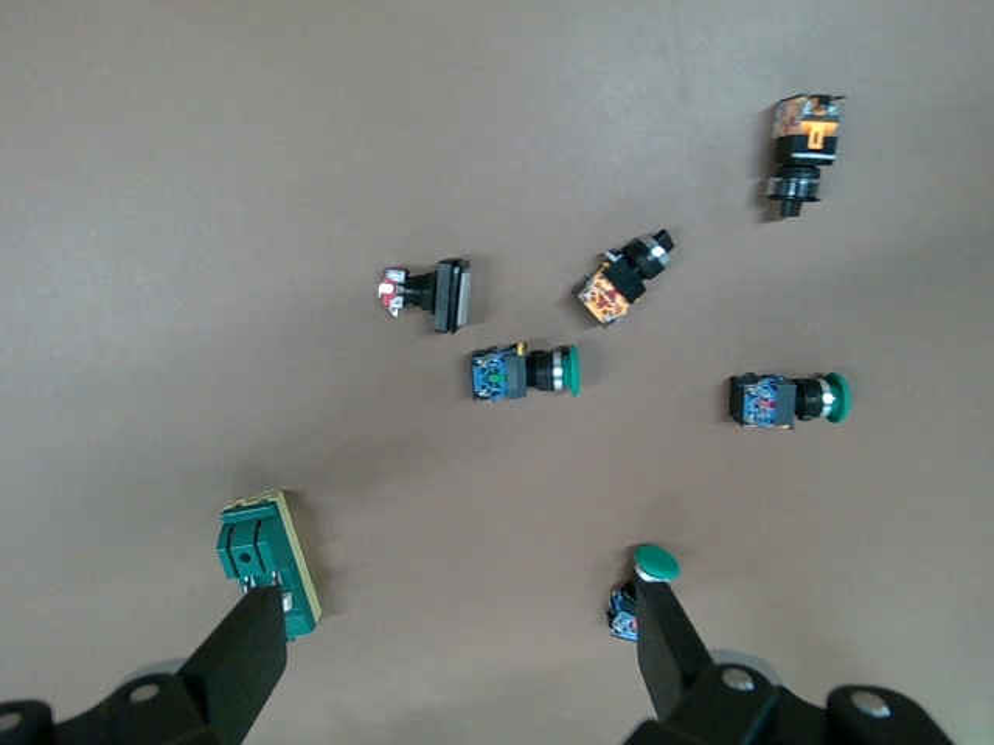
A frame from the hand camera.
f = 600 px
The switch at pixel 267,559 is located 0.343 metres from the end effector's fingertips.
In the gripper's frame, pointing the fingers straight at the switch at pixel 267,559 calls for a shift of 0.163 metres left and 0.113 metres down.
